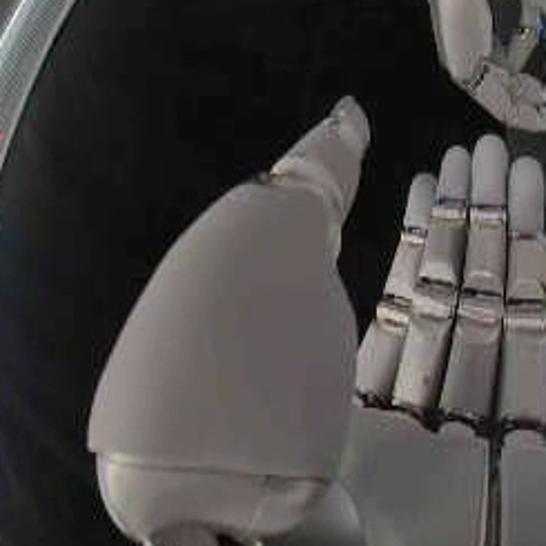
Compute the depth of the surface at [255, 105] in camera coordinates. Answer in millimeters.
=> 741 mm.
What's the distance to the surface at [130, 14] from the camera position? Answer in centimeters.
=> 98.4 cm.
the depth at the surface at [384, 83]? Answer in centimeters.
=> 65.6 cm.
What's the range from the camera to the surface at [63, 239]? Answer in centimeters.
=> 85.5 cm.
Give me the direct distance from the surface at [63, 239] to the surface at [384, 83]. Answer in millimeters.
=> 1004 mm.
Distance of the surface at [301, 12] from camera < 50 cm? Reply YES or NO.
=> NO.
